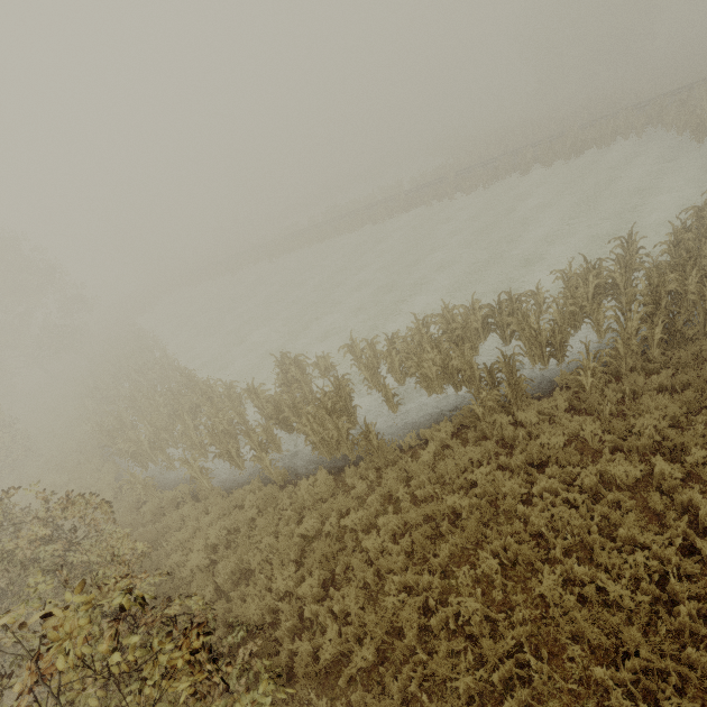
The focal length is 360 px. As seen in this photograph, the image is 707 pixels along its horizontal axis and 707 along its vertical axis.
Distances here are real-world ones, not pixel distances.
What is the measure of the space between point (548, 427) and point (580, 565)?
263cm

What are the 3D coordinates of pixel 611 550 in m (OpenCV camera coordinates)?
(4.20, 3.21, 5.86)

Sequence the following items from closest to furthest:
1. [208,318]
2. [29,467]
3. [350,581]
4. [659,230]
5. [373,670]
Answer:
[373,670] → [350,581] → [659,230] → [29,467] → [208,318]

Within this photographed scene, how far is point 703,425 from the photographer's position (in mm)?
7081

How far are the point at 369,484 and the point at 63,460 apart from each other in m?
15.7

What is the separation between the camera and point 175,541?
31.3 ft

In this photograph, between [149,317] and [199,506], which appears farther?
[149,317]

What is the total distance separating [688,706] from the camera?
426 cm

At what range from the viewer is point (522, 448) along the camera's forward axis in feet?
26.7

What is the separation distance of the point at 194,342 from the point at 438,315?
68.3 feet

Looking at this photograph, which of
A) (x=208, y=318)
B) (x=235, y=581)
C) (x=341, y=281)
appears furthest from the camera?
(x=208, y=318)

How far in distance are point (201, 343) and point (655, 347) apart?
25.3 metres

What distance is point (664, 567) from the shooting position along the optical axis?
5.41 meters

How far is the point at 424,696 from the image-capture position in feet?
17.0

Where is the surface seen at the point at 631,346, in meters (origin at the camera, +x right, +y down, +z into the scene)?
(6.41, -0.18, 8.27)

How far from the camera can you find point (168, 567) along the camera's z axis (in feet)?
29.1

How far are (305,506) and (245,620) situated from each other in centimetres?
271

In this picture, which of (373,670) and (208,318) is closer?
(373,670)

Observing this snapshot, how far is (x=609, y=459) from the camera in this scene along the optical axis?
711 cm

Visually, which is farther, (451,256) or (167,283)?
(167,283)
